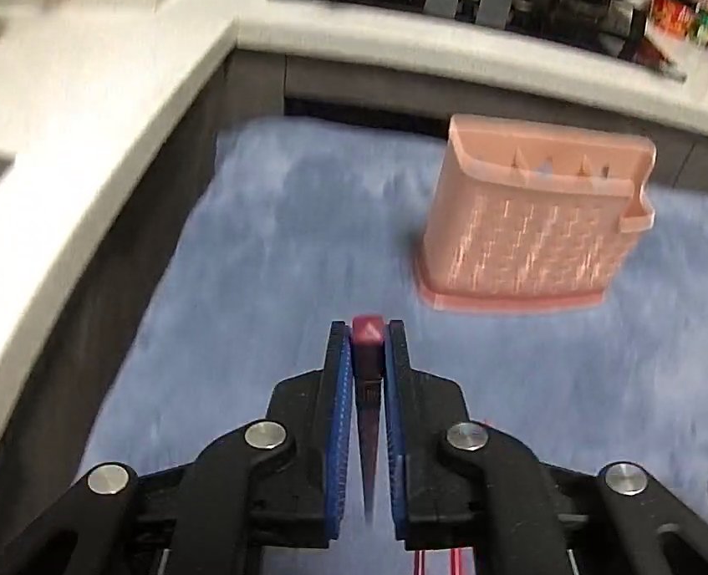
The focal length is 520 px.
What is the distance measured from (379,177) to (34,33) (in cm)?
55.3

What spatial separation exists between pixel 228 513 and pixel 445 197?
0.338 meters

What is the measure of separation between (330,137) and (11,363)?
1.379ft

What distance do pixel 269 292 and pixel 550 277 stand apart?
238 mm

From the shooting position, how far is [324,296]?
1.422 ft

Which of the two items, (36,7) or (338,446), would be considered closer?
(338,446)

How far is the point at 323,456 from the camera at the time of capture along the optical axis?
77mm

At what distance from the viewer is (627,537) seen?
0.053 m

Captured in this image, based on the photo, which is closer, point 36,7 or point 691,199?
point 691,199

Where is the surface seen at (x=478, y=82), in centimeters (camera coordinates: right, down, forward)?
(18.7, -30.2, 70.8)

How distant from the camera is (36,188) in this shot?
38.4cm

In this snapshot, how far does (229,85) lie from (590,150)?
57.7 cm

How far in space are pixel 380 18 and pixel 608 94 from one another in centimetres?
37.6

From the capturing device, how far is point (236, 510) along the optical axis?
0.206ft

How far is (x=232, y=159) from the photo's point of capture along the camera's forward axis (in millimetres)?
536

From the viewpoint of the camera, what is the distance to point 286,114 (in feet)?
2.588

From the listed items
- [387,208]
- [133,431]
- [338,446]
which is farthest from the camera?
[387,208]

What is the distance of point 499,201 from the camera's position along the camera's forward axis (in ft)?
1.144

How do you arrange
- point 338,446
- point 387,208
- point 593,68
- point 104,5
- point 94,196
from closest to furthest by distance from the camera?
point 338,446 < point 94,196 < point 387,208 < point 104,5 < point 593,68

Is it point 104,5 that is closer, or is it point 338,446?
point 338,446

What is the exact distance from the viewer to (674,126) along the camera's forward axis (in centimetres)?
72.2

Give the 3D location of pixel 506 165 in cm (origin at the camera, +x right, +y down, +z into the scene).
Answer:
(12.4, -9.6, 39.3)

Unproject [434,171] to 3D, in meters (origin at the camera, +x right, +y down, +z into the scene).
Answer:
(0.090, -0.128, 0.558)
